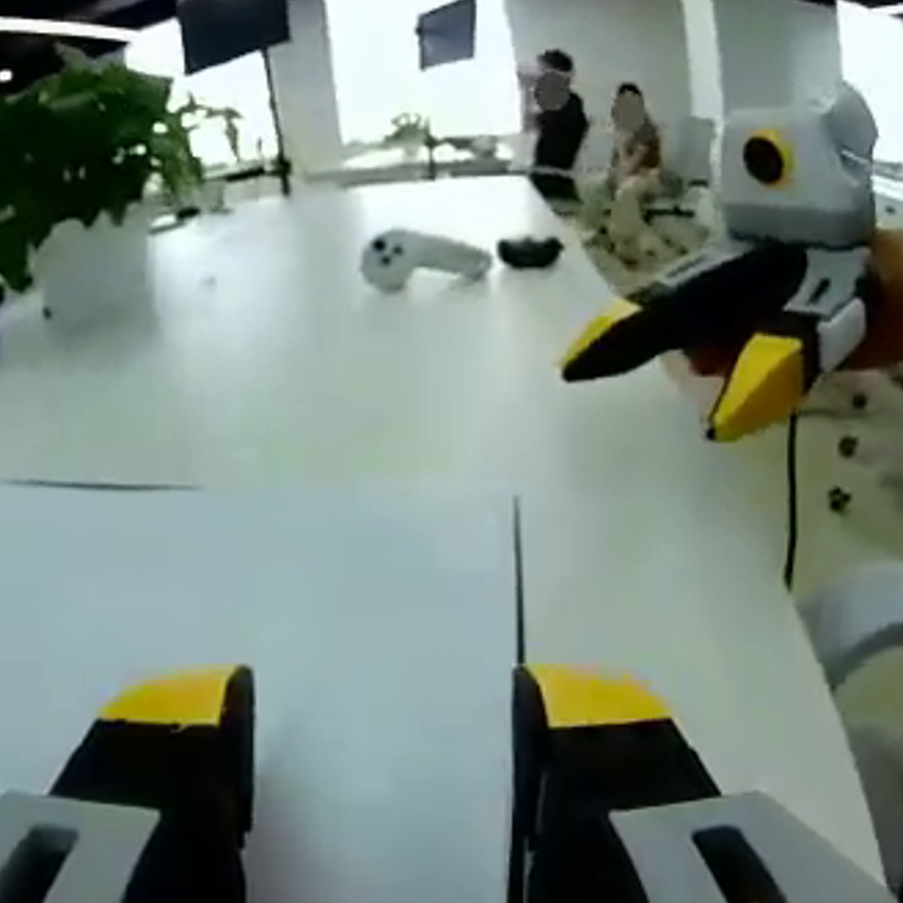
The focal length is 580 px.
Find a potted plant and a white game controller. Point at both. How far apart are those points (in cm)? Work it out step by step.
Potted plant: at (67, 152), depth ≈ 48.1 cm
White game controller: at (397, 251), depth ≈ 55.7 cm
Difference across the image ≈ 34.7 cm
Depth difference = 55.7 - 48.1 = 7.6 cm
Straight-line distance = √(difference across the image² + depth difference²) = √(34.7² + 7.6²) = 35.5 cm
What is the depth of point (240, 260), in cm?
84.0
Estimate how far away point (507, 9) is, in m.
4.201
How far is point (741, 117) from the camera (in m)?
0.202
